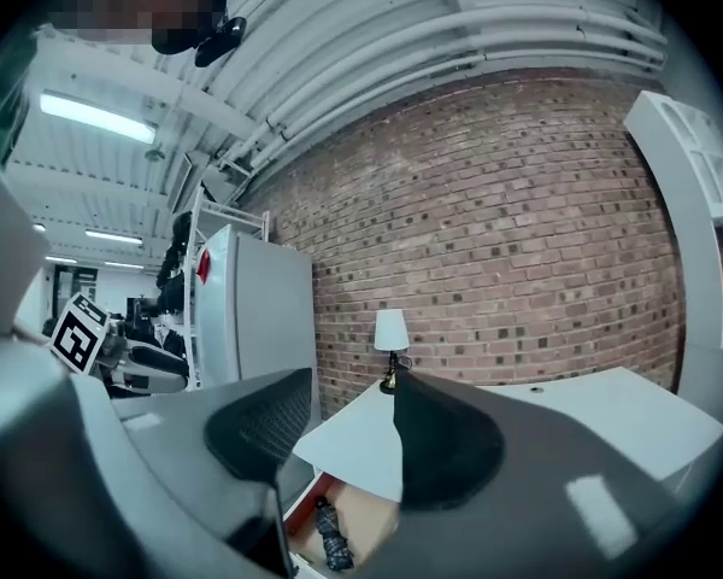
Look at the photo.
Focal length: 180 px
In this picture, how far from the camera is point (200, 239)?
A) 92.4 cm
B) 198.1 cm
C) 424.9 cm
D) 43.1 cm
A
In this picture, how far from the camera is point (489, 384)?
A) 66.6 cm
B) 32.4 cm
A
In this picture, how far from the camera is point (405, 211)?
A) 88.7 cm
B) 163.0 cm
A
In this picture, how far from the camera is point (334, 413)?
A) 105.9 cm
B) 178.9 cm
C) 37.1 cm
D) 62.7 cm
A
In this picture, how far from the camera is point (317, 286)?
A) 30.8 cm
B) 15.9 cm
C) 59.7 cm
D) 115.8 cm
D
